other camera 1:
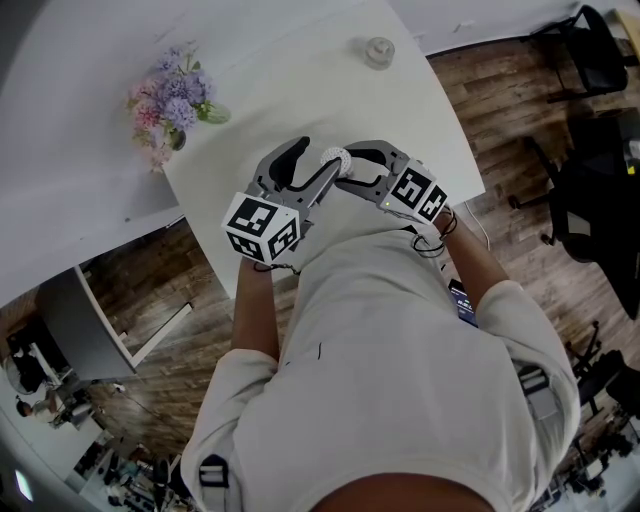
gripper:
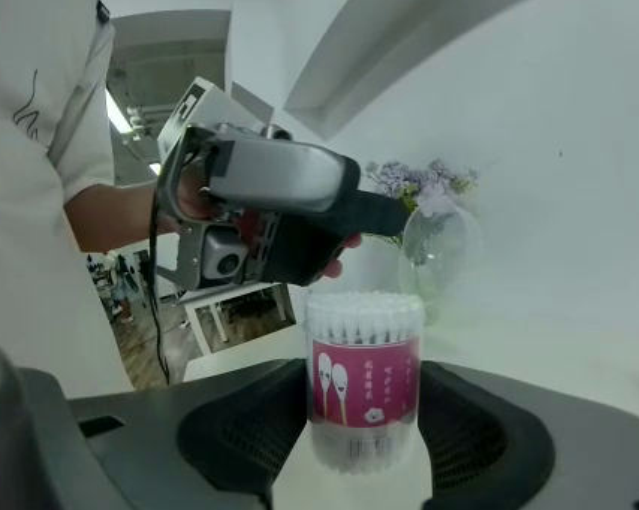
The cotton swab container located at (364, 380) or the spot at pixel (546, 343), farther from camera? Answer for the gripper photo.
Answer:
The spot at pixel (546, 343)
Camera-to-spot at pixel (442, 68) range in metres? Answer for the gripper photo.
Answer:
About 0.353 m
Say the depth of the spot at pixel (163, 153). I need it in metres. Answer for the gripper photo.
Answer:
About 0.147 m
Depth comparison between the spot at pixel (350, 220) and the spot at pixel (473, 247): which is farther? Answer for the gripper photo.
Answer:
The spot at pixel (473, 247)
